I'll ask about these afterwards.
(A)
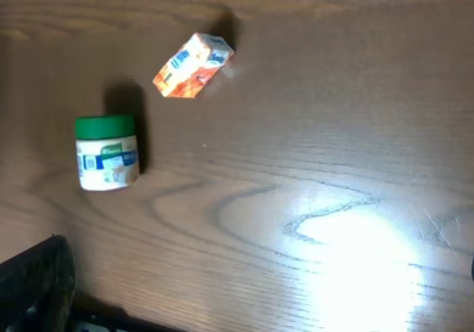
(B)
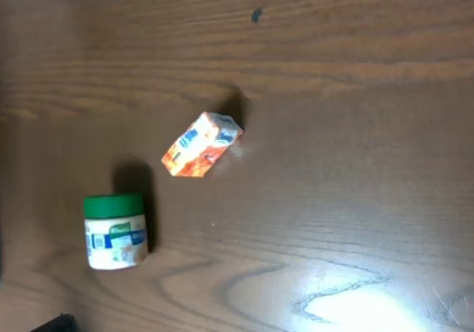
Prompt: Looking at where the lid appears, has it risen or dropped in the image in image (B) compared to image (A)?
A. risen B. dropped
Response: B.

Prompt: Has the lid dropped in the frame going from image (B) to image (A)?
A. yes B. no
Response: B.

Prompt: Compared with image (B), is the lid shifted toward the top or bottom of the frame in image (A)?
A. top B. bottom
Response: A.

